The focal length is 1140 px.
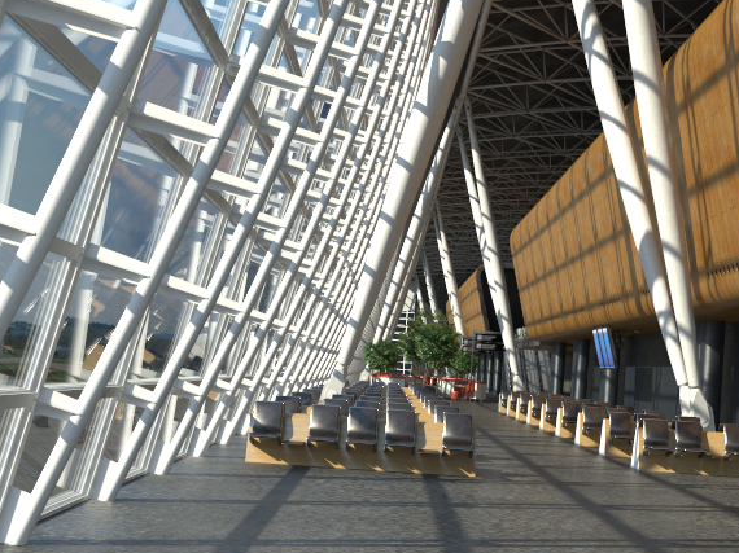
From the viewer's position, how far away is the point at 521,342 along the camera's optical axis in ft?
196

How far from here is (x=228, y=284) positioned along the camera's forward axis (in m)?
15.9

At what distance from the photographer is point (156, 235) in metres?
10.8

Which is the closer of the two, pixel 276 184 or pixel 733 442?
pixel 276 184

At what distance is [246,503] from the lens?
1145 cm

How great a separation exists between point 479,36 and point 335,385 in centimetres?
2493

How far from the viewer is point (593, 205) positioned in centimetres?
3274

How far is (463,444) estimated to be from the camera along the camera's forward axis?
1602cm

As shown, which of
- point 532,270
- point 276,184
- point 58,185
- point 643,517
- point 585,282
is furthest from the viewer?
point 532,270

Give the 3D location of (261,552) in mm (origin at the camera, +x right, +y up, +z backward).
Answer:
(-825, -2106, -8574)

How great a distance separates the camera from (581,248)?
35.6 meters

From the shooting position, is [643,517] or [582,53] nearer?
[643,517]

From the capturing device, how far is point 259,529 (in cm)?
975

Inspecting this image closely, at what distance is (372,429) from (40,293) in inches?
343

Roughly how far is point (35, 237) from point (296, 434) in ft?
35.6

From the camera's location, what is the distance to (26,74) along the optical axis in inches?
258

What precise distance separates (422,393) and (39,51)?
25.1m

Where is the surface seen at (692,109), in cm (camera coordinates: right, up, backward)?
(609, 313, -2199)

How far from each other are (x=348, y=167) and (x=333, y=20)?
35.7 feet

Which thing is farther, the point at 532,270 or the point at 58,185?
the point at 532,270

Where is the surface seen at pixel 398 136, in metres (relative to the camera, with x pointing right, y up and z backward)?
(0.69, 3.30, -27.51)

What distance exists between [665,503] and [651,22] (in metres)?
11.7

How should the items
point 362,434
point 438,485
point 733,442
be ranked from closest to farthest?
point 438,485
point 362,434
point 733,442
